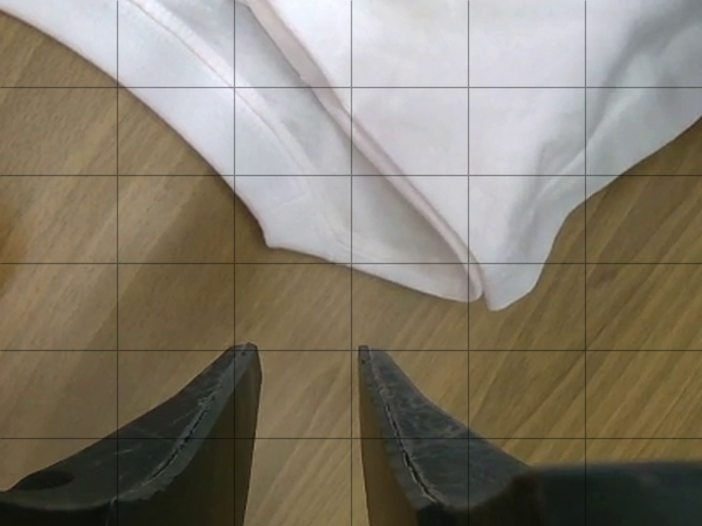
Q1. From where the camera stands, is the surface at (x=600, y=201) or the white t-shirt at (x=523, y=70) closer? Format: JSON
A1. {"result": "white t-shirt at (x=523, y=70)"}

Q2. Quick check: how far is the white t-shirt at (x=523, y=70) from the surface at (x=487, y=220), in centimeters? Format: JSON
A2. {"result_cm": 5.2}

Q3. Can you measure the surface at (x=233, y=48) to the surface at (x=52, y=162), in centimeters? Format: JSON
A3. {"result_cm": 7.2}

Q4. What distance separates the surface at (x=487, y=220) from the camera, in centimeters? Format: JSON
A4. {"result_cm": 20.9}

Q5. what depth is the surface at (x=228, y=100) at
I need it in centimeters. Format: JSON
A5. {"result_cm": 21.9}

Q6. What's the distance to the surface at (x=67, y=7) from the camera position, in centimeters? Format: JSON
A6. {"result_cm": 20.5}

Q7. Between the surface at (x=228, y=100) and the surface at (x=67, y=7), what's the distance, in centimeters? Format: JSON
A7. {"result_cm": 5.8}

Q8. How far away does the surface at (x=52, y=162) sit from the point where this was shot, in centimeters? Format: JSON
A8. {"result_cm": 21.3}

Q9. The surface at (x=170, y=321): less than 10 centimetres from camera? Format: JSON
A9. {"result": false}

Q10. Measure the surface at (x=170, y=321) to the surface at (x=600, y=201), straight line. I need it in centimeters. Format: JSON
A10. {"result_cm": 17.4}

